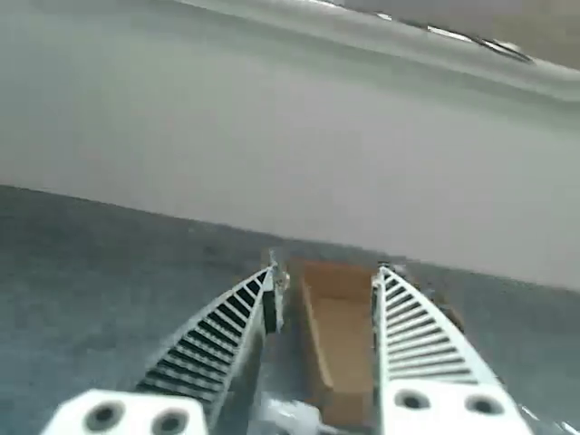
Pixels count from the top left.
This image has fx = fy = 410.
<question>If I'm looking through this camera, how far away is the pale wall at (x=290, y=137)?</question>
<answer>Estimated at 46.9 centimeters.</answer>
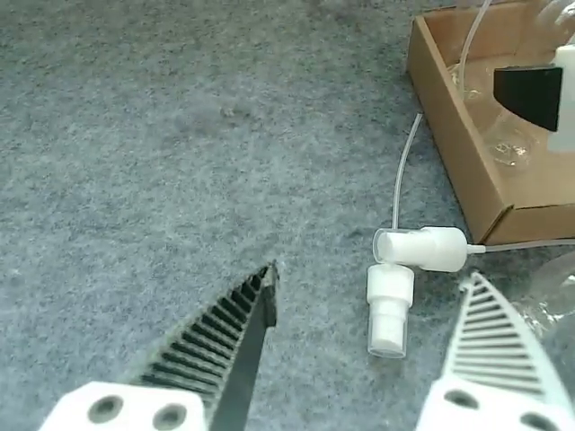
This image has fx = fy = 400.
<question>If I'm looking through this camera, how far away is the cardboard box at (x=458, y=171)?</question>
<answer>Estimated at 22.7 centimeters.</answer>
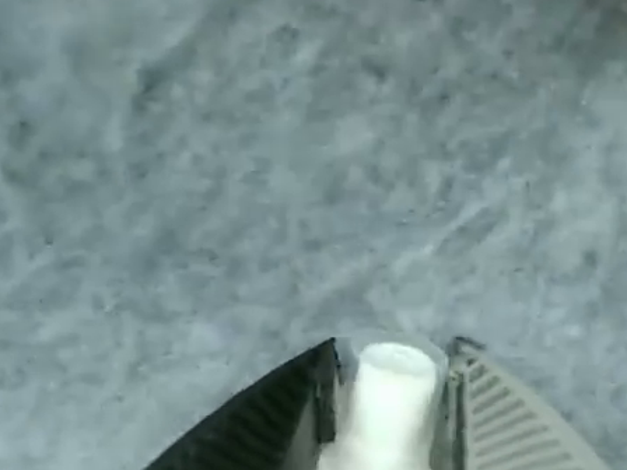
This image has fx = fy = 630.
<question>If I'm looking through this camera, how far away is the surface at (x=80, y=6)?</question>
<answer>Estimated at 10.4 centimeters.</answer>
